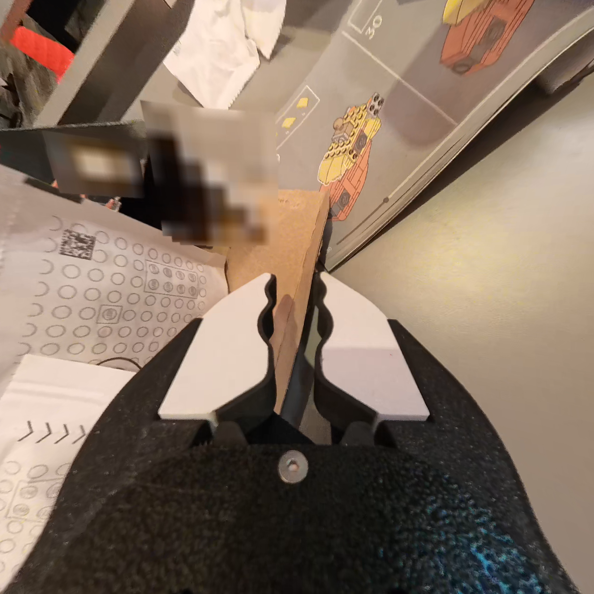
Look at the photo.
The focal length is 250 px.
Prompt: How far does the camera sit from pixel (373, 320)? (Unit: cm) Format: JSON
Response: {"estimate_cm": 9.3}

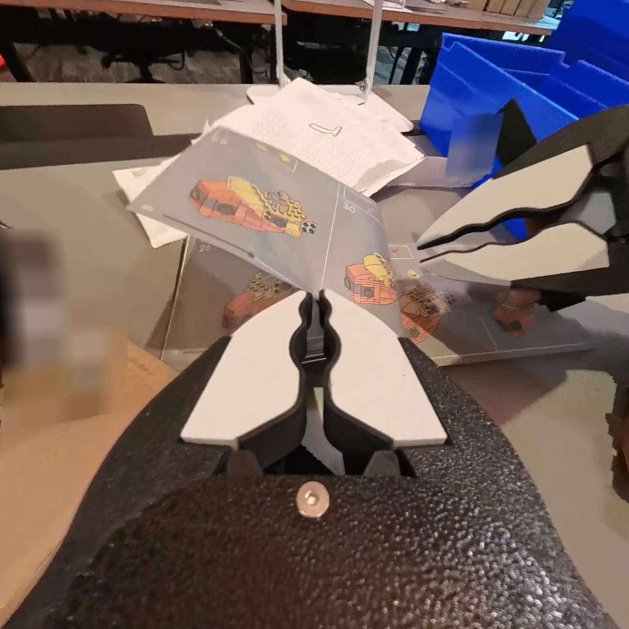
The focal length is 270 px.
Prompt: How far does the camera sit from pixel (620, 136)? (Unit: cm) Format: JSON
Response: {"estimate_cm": 13.1}

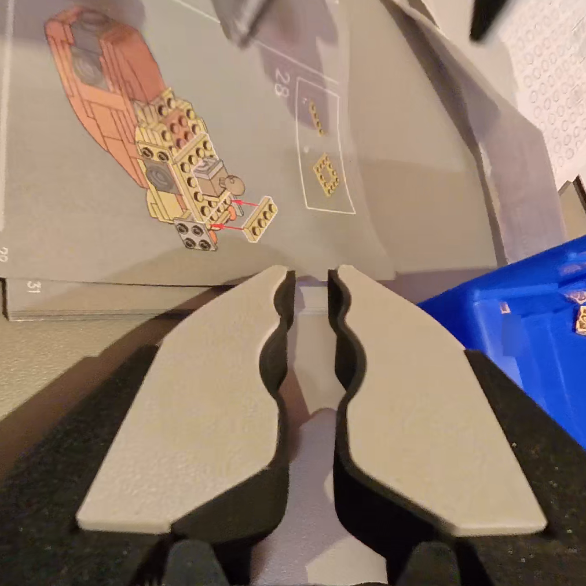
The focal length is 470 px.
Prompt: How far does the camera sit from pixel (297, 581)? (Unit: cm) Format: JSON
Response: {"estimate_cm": 13.5}

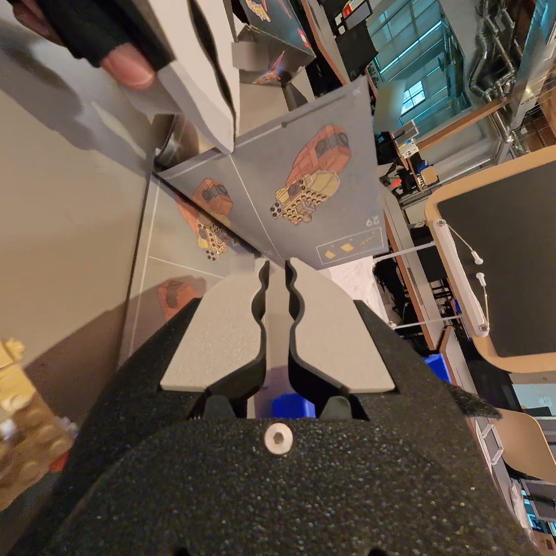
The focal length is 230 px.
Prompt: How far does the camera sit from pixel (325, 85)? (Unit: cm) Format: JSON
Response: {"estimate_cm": 235.0}

